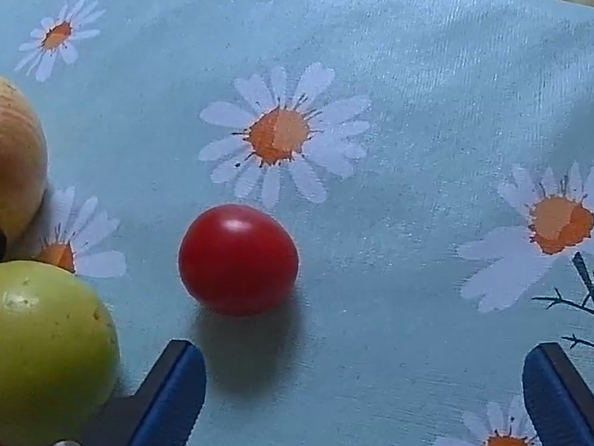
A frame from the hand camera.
Which way, left or right, should the green apple be pushed, as seen from the camera, to bring it to the middle of the picture? Answer in JSON.
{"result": "right"}
Panning a tight window horizontally from the green apple toward the red tomato located at column 237, row 260: is that a pan to the right or left? Answer in JSON.
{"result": "right"}
If you slide a card upward over the picture from the bottom, which of the red tomato located at column 237, row 260 or the green apple disappears sooner? Answer in JSON.
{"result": "the green apple"}
